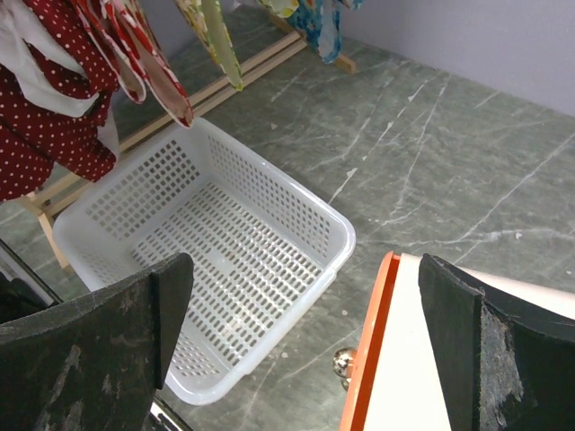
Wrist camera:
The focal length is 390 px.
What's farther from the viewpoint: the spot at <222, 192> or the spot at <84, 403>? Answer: the spot at <222, 192>
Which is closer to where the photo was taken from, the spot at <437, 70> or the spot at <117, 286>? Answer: the spot at <117, 286>
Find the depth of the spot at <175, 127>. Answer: about 60.6cm
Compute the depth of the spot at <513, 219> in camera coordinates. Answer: about 53.3cm
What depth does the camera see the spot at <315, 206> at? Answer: about 48.6cm
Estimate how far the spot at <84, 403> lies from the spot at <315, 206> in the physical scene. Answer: about 41.1cm
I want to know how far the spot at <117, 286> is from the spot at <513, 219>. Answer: about 56.3cm
